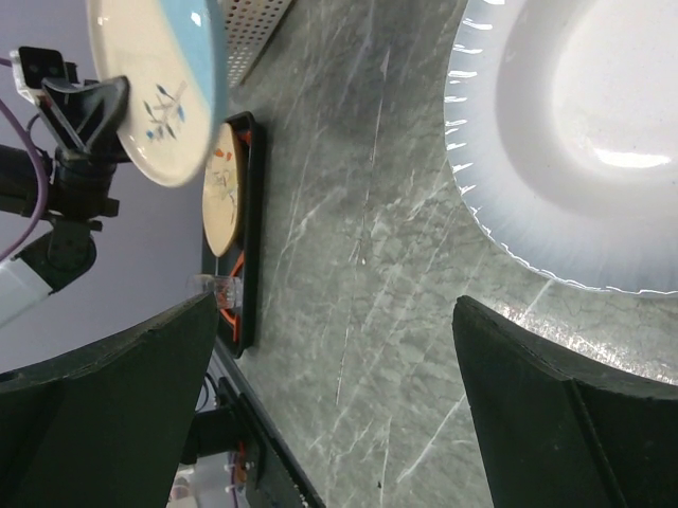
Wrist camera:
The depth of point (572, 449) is 6.9 centimeters.
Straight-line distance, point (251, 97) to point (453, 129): 45.8 centimeters.
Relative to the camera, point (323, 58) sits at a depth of 41.9 centimeters.
